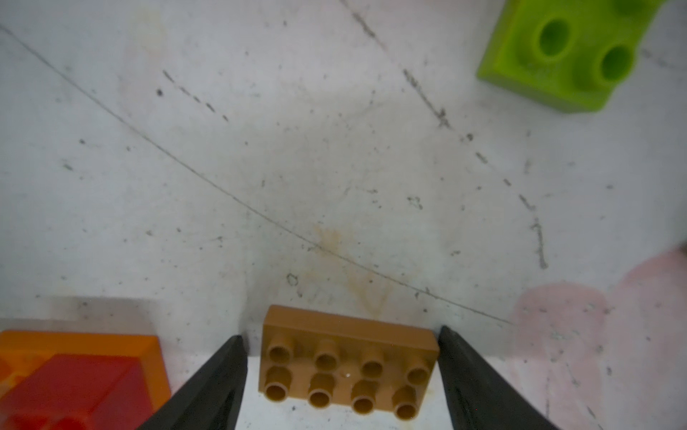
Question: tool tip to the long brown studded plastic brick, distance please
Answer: 0.4 inches

